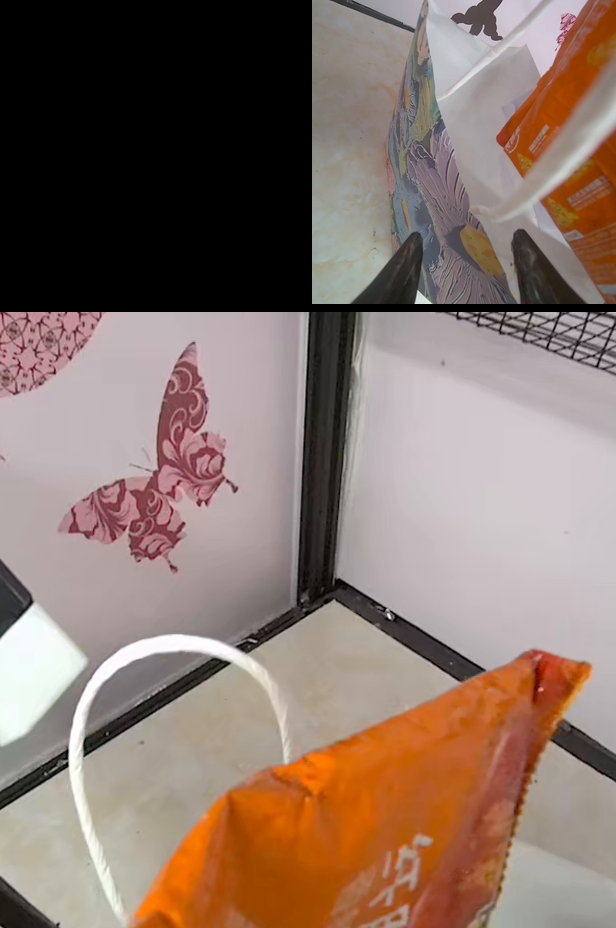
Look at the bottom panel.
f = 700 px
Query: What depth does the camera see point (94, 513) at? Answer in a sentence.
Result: Along the camera's viewing axis, point (94, 513) is 58.1 centimeters out.
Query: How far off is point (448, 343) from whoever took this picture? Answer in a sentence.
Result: Looking through the camera, point (448, 343) is about 63.4 centimeters away.
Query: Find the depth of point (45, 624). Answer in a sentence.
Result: From the viewpoint of this photo, point (45, 624) is 16.3 centimeters away.
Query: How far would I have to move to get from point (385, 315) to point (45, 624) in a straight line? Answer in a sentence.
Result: As the crow flies, point (385, 315) to point (45, 624) is 56.9 centimeters.
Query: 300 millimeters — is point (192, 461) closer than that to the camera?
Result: no
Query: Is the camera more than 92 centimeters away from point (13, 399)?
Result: no
